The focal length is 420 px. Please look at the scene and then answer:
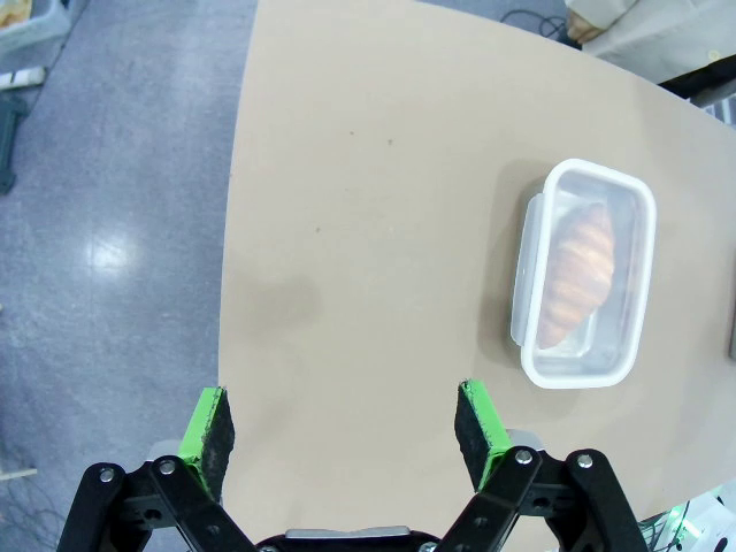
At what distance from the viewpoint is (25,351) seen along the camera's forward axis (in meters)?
1.115

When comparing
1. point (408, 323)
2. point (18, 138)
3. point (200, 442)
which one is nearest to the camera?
point (200, 442)

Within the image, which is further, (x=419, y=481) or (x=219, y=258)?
(x=219, y=258)

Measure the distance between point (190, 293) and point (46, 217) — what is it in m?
0.591

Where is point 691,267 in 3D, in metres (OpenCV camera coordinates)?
(0.403, -0.018, 0.408)

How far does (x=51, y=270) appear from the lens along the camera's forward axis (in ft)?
3.610

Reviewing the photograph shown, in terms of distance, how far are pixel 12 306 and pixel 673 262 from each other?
5.769ft

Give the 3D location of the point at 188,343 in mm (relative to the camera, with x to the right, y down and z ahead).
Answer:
(-551, 188, 1192)

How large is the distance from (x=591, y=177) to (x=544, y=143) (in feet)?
0.185

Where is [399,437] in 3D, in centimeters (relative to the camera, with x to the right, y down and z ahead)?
(3.0, 14.7, 37.5)

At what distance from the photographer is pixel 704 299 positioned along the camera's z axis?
0.419 metres

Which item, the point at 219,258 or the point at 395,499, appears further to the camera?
the point at 219,258

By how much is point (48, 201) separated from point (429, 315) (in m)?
1.347

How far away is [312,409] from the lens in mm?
359

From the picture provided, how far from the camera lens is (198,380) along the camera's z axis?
1.210 metres

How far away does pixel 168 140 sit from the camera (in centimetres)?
111.8

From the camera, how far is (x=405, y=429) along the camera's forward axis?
0.375 meters

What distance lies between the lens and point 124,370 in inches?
46.20

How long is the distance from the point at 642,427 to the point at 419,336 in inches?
13.24

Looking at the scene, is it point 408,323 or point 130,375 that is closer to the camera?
point 408,323

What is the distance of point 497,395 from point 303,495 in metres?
0.214

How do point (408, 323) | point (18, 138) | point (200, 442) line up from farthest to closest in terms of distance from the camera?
point (18, 138)
point (408, 323)
point (200, 442)

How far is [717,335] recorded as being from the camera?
43.2 centimetres
